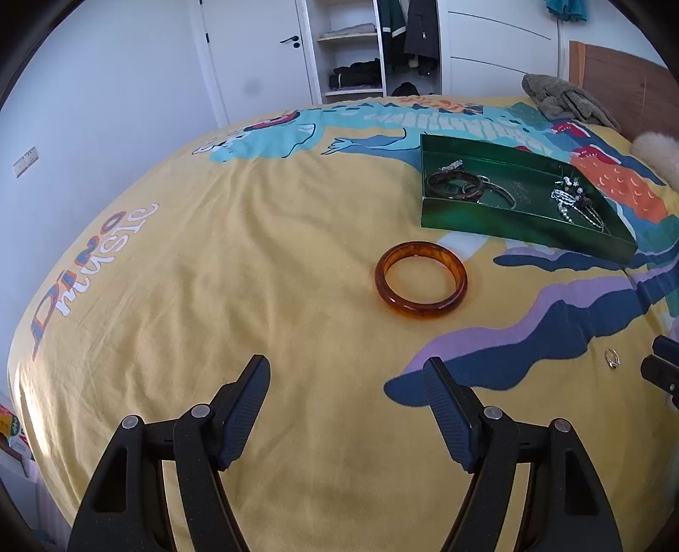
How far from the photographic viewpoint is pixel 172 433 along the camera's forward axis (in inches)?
2.45

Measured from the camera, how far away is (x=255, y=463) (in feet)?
0.421

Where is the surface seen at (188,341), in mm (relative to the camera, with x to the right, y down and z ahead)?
(-130, 43, 187)

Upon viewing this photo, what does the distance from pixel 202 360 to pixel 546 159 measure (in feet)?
1.780

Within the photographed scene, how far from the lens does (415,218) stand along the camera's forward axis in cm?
25.5

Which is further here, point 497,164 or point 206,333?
point 497,164

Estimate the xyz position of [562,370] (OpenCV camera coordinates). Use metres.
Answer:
(0.158, 0.058, 0.134)

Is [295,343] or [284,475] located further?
[295,343]

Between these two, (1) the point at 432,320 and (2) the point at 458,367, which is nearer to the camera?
(2) the point at 458,367

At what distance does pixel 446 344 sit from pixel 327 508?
0.130m

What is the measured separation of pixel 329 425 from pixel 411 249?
15.7cm

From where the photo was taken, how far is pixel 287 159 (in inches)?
15.70

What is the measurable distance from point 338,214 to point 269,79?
83.40 inches

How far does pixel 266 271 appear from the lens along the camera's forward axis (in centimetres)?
23.0

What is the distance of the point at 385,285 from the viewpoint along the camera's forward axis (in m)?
0.199

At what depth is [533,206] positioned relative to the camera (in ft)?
0.846

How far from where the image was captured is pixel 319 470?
0.412 ft
